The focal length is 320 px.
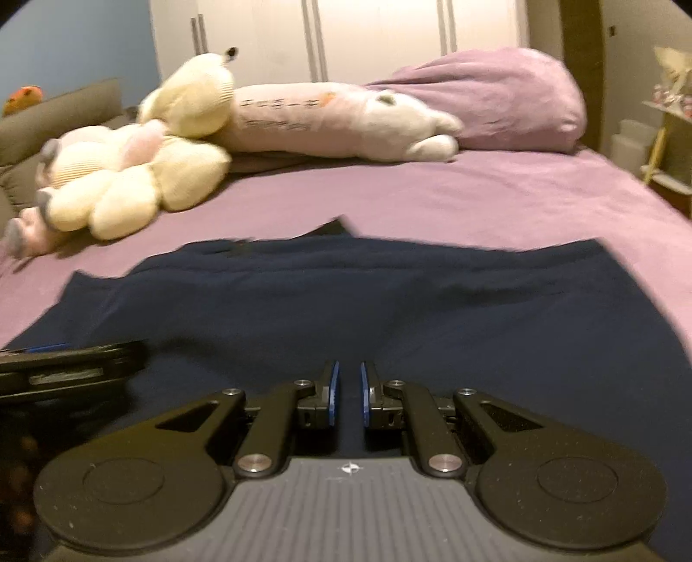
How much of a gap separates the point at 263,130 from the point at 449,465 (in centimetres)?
61.9

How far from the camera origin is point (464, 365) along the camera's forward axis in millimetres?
146

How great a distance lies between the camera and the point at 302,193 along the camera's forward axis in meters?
0.482

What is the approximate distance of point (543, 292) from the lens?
0.178 metres

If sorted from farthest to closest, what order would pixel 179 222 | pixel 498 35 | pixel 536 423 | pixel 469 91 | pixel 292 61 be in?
1. pixel 292 61
2. pixel 498 35
3. pixel 469 91
4. pixel 179 222
5. pixel 536 423

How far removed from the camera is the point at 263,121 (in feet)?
1.729

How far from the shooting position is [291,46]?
4.988ft

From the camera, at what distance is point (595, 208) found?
342mm

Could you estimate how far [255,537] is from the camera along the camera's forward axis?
0.121ft

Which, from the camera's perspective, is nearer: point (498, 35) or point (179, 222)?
point (179, 222)

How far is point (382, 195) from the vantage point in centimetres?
43.0

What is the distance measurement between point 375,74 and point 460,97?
1.375 metres

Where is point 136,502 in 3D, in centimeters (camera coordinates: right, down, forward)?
(-3.7, 3.6, 3.7)

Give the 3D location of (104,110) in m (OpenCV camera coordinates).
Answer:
(-1.270, -0.941, 1.084)

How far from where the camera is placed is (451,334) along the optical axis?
6.42 inches

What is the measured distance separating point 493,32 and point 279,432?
6.971 ft

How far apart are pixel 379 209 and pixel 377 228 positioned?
0.053 meters

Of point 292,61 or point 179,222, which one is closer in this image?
point 179,222

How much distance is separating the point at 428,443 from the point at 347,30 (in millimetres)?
2083

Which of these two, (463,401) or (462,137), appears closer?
(463,401)

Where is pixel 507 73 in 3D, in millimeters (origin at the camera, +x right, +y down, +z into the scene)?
(334, -472, 512)

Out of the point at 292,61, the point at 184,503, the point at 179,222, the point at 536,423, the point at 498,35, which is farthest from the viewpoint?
the point at 292,61

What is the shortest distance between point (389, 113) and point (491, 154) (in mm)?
216
